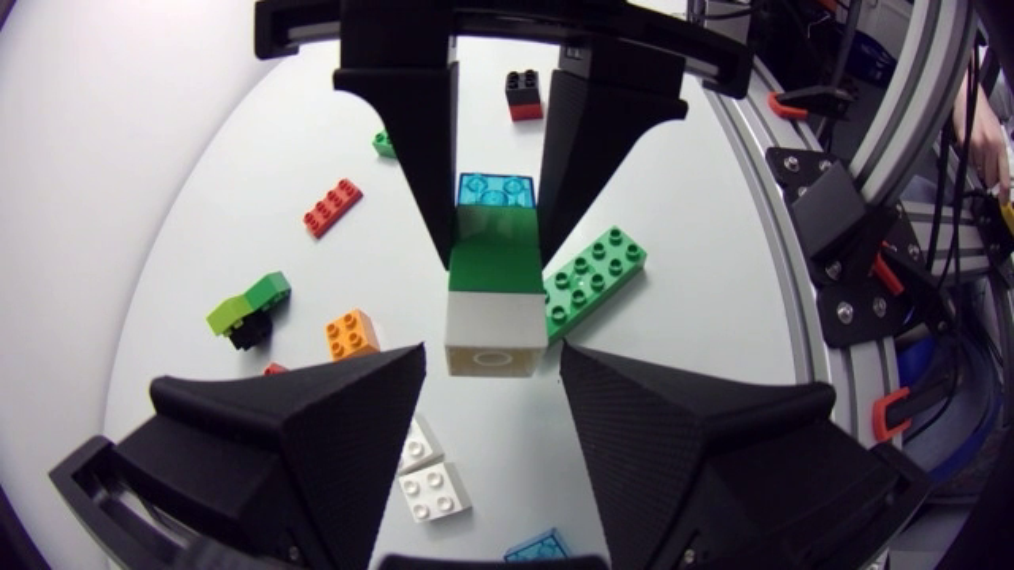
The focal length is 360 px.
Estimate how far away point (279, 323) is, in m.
0.282
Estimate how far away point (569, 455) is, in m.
0.185
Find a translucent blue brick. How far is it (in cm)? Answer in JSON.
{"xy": [484, 189], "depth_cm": 14.4}
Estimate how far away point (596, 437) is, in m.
0.085
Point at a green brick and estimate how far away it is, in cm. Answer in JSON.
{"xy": [587, 282], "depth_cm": 21.9}
